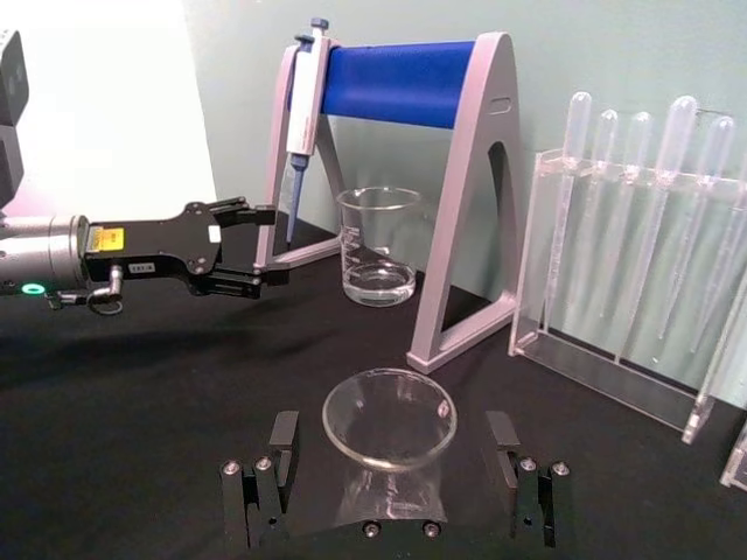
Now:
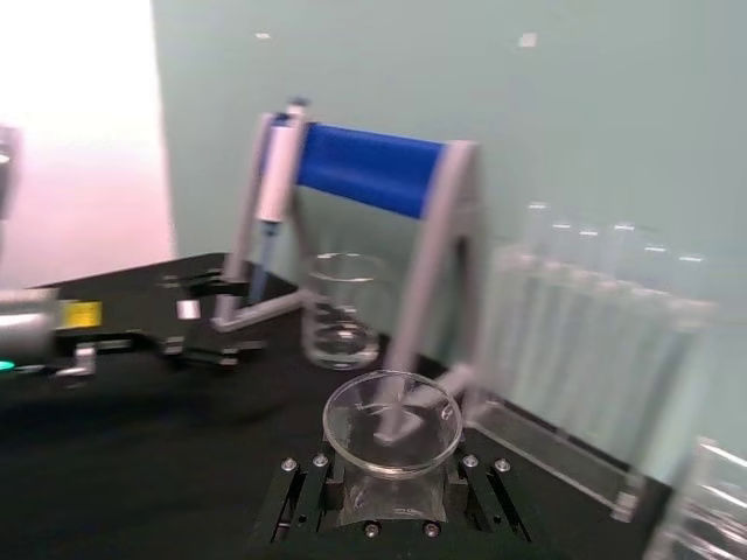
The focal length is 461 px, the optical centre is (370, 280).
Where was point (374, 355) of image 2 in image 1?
[410, 291]
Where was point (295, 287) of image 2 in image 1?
[333, 235]
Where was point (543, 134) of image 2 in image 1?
[588, 22]
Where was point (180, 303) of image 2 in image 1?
[207, 228]
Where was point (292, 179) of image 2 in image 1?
[319, 106]
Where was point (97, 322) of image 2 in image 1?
[124, 245]
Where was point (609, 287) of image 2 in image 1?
[667, 182]
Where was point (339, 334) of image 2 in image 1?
[375, 272]
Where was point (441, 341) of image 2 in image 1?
[484, 273]
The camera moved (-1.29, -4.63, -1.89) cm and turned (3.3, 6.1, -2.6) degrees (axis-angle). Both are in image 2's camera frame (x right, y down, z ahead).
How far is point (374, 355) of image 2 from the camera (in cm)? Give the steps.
In image 1: (410, 291)
Lens distortion: small
Corrected for the turn = (410, 291) rotated by (-3.3, -6.1, 2.6) degrees = (360, 318)
Shift in y = 318 - 355 = -37 px
Pixels from centre = 318 - 280 = 38 px
Depth = (focal length * move down - pixels from centre * move ahead) / shift = (461 * (-4.63) - 38 * (-1.89)) / (-37) = (-2134.43 - (-71.82)) / (-37) = -2062.61 / (-37) = 55.7 cm
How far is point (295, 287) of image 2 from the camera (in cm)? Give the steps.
In image 1: (333, 235)
Lens distortion: small
Corrected for the turn = (333, 235) rotated by (-3.3, -6.1, 2.6) degrees = (285, 258)
Shift in y = 258 - 287 = -29 px
Pixels from centre = 258 - 280 = -22 px
Depth = (focal length * move down - pixels from centre * move ahead) / shift = (461 * (-4.63) - (-22) * (-1.89)) / (-29) = (-2134.43 - 41.58) / (-29) = -2176.01 / (-29) = 75.0 cm
